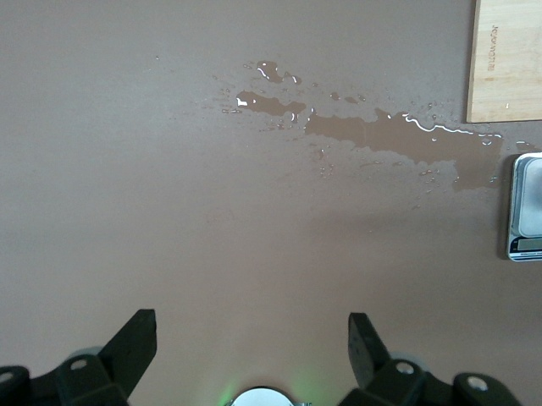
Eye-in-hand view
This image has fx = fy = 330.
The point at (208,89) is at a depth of 0.585 metres.
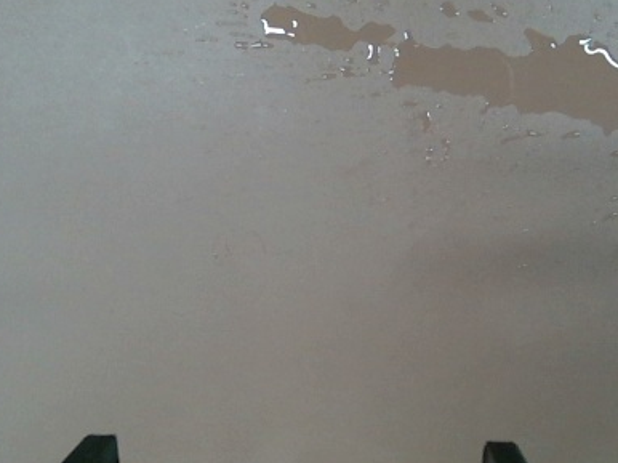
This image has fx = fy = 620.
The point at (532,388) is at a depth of 0.649 metres.
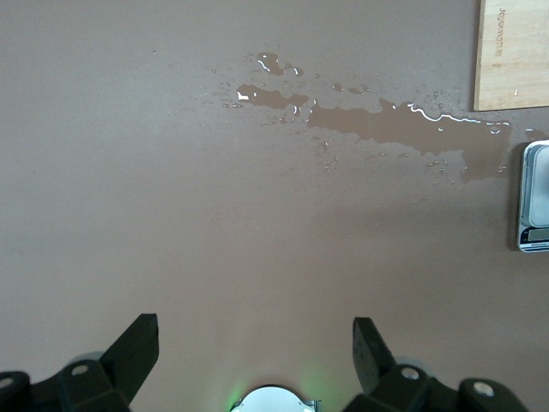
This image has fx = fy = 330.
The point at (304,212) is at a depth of 0.627 metres.
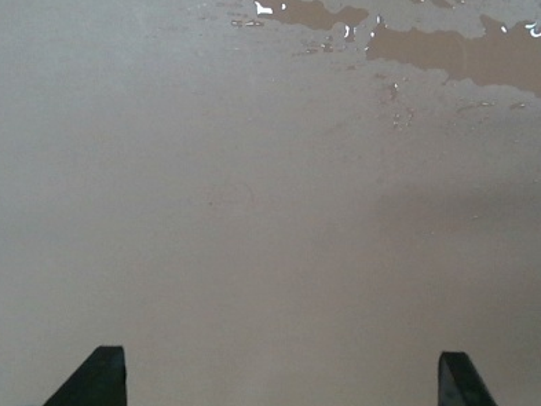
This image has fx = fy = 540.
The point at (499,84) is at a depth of 0.572 metres.
